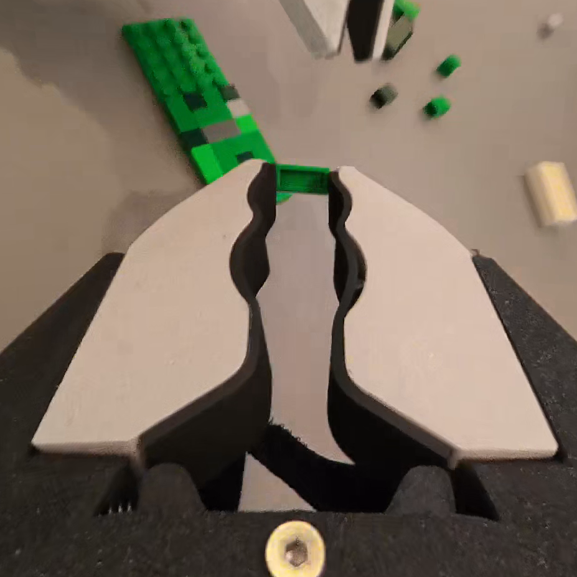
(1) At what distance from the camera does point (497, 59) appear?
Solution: Approximately 29.4 cm.
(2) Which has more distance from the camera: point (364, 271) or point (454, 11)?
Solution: Farther: point (454, 11)
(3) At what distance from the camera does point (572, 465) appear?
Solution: Depth: 6.5 cm.
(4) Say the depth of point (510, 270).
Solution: Point (510, 270) sits about 24.6 cm away.
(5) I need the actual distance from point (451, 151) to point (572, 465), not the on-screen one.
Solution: Straight line: 21.9 cm.
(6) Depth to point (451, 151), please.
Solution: Approximately 25.4 cm.
